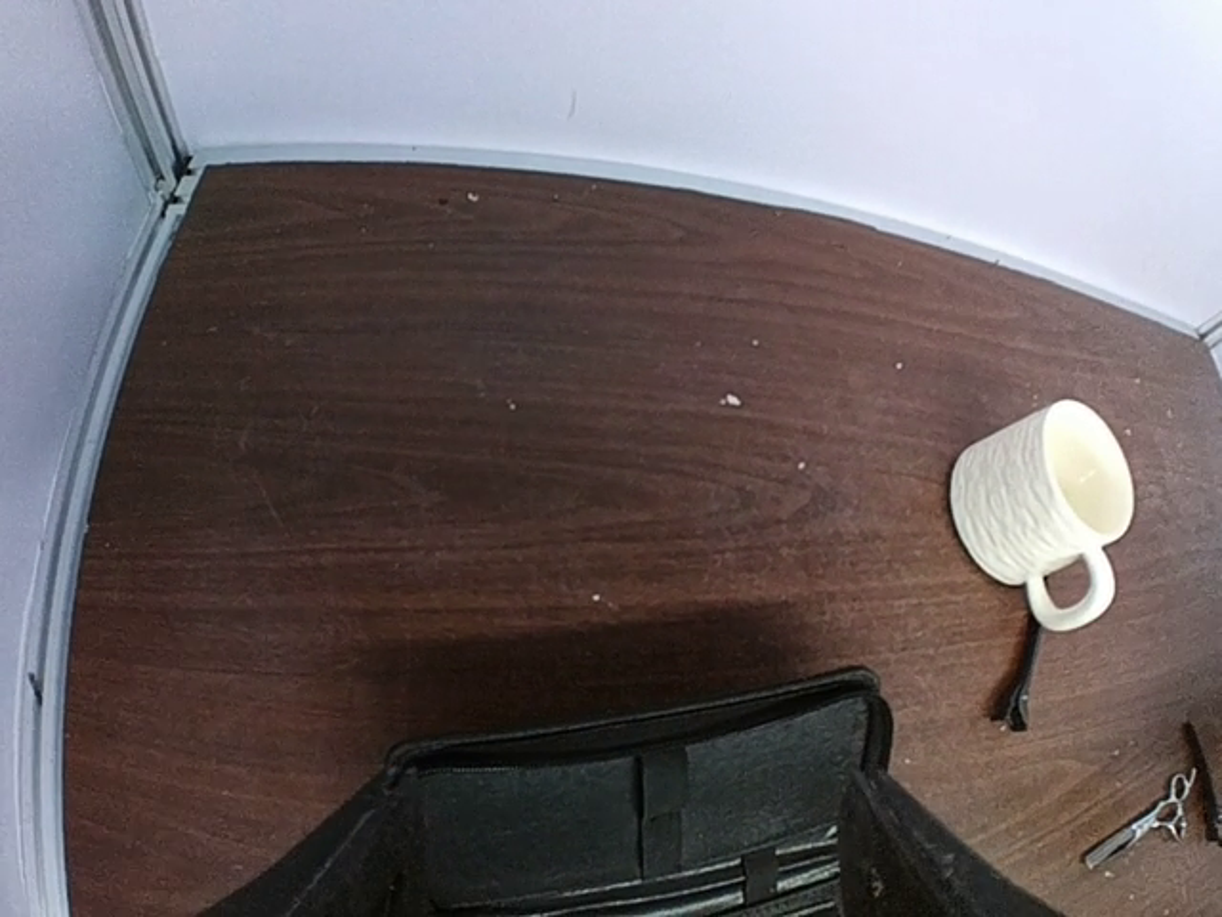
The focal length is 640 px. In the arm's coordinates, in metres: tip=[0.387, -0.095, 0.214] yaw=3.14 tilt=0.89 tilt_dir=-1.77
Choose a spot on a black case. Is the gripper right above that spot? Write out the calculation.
Black case: at (749, 803)
Going straight down, the gripper lands at: (542, 781)
Offset right in the image: about 0.093 m
Offset up in the image: about -0.011 m
Image right, in the arm's axes = (cos(yaw), sin(yaw)) = (cos(3.14), sin(3.14)) = (-1.000, 0.002)
Image up, in the arm's axes = (-sin(yaw), cos(yaw)) = (-0.002, -1.000)
Move = offset right * image right + offset up * image up = 0.093 * (-1.000, 0.002) + (-0.011) * (-0.002, -1.000) = (-0.093, 0.011) m
Target = tip + move = (0.387, -0.095) + (-0.093, 0.011) = (0.294, -0.084) m
Length of the move = sqrt((-0.093)^2 + 0.011^2) = 0.094 m
Lined up (within 0.02 m)? 0.094 >= 0.02, so no
